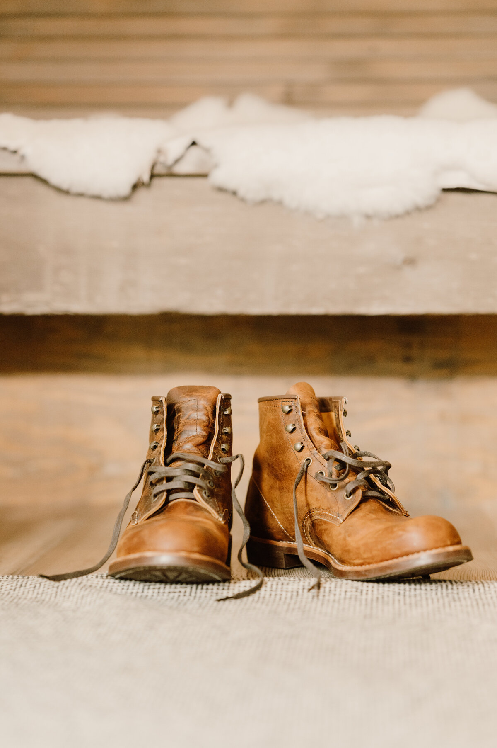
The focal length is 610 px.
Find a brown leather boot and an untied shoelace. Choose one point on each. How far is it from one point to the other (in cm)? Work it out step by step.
Brown leather boot: at (335, 499), depth ≈ 54.9 cm
Untied shoelace: at (179, 488), depth ≈ 54.6 cm
Offset across the image ≈ 14.1 cm
Depth offset = 54.9 − 54.6 = 0.3 cm
Total distance = √(offset across the image² + depth offset²) = √(14.1² + 0.3²) = 14.1 cm
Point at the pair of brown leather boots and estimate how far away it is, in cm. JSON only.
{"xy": [278, 499], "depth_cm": 59.3}
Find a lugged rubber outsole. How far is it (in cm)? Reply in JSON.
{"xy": [363, 571], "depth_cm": 51.3}
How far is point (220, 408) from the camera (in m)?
0.61
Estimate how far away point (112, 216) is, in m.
0.66
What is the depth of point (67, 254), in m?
0.66
